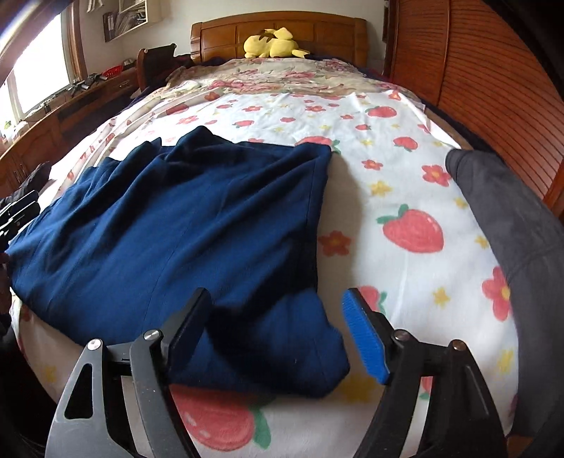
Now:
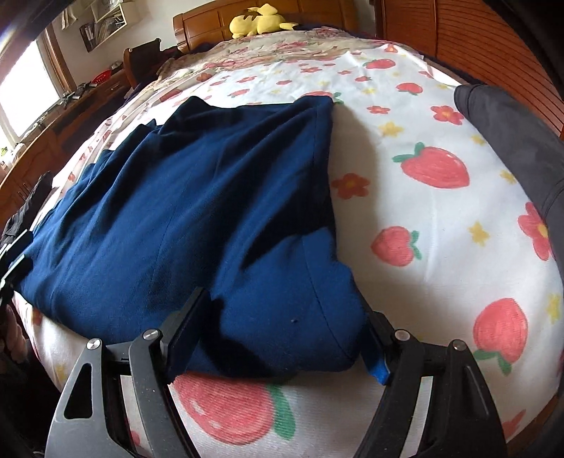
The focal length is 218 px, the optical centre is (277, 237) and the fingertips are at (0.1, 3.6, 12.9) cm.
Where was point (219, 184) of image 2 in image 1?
[219, 227]
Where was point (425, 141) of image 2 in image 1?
[410, 203]
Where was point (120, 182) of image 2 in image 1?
[125, 203]
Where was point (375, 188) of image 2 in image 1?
[355, 248]
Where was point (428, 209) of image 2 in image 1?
[400, 271]
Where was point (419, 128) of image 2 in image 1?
[407, 189]
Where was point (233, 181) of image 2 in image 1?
[232, 226]
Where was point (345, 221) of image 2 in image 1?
[325, 278]
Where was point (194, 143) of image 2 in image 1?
[199, 177]
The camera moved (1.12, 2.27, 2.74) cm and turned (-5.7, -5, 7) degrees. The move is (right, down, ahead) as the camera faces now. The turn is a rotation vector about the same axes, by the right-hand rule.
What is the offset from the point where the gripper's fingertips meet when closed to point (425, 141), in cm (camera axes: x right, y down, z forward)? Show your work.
Match in image 1: (410, 203)
Lens distortion: too large to triangulate
Depth by eye ≈ 19.0 cm
Right of the camera ≈ 17.2 cm
Down from the camera ≈ -11.1 cm
Offset = (right, down, depth) - fingertips = (17.2, -11.1, 19.0) - (0.1, 3.6, 12.9) = (17.1, -14.7, 6.1) cm
Between the fingers? no
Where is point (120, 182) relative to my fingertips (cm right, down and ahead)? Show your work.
Match in image 1: (125, 203)
Lens distortion: too large to triangulate
Depth by eye ≈ 18.9 cm
Right of the camera ≈ -17.3 cm
Down from the camera ≈ -6.1 cm
Offset = (right, down, depth) - fingertips = (-17.3, -6.1, 18.9) - (0.1, 3.6, 12.9) = (-17.4, -9.7, 6.0) cm
Between the fingers? no
